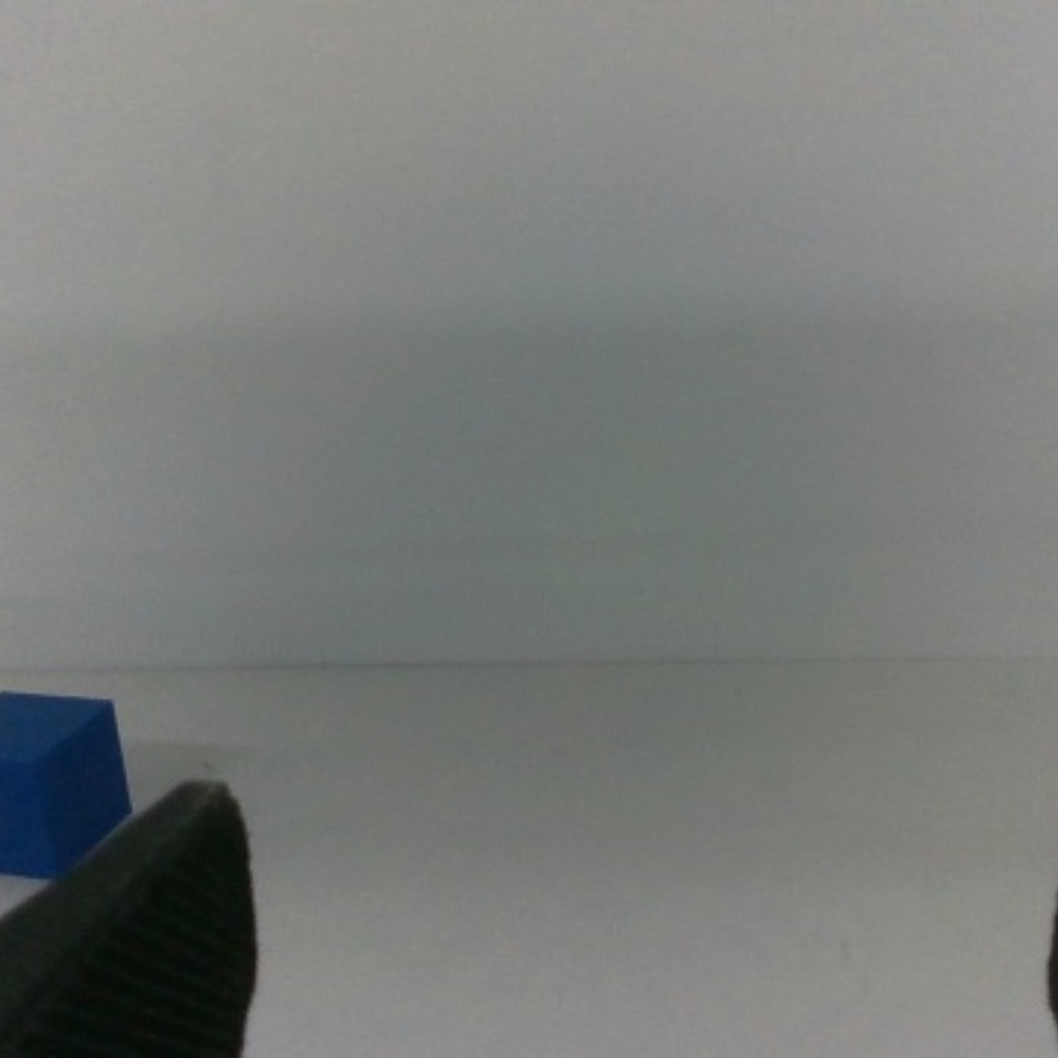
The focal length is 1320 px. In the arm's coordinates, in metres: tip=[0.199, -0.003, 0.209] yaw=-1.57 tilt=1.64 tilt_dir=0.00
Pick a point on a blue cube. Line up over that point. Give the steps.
Blue cube: pixel (27, 777)
Going straight down, the gripper lands: below the image
Gap right in the image: about -0.215 m
Gap up in the image: about 0.331 m
Image right, in the arm's axes = (cos(yaw), sin(yaw)) = (cos(-1.57), sin(-1.57)) = (0.001, -1.000)
Image up, in the arm's axes = (-sin(yaw), cos(yaw)) = (1.000, 0.001)
Move = gap right * image right + gap up * image up = -0.215 * (0.001, -1.000) + 0.331 * (1.000, 0.001) = (0.331, 0.215) m
Target = tip + move = (0.199, -0.003) + (0.331, 0.215) = (0.530, 0.212) m
Length of the move = sqrt(0.331^2 + 0.215^2) = 0.395 m
Already lined up (within 0.02 m)? 0.395 >= 0.02, so no
